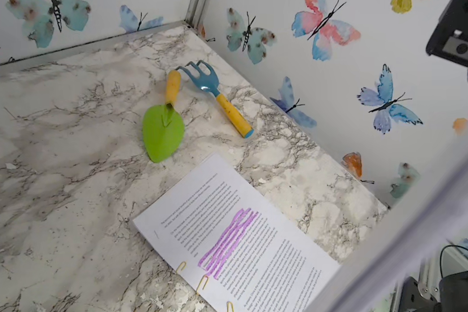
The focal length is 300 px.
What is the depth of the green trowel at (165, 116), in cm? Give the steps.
True span ≈ 6.1 cm
Opposite edges: (144, 116), (180, 116)
Apparent span = 180 - 144 = 36 px
Distance = focal length * true span / apparent span = 300 * 6.1 / 36 = 50.8 cm
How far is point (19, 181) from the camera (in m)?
0.385
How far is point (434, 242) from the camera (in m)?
0.064
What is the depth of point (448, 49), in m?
0.184
